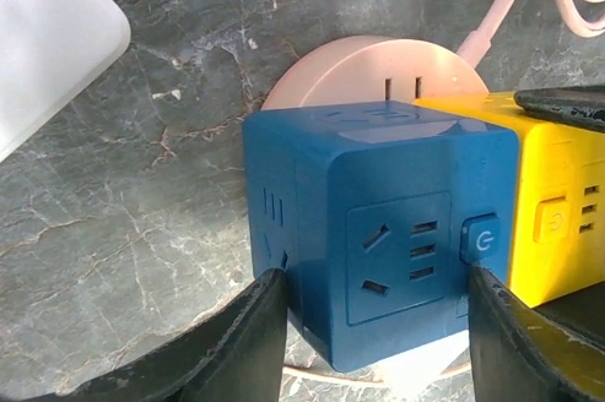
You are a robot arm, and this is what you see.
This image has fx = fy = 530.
Looking at the picture, are the fingertips to the right or to the left of the yellow cube socket at (582, 167)?
Left.
If the blue cube socket at (383, 177) were picked up and set down at the yellow cube socket at (582, 167), which way would it have moved across the image: left or right?
Right.
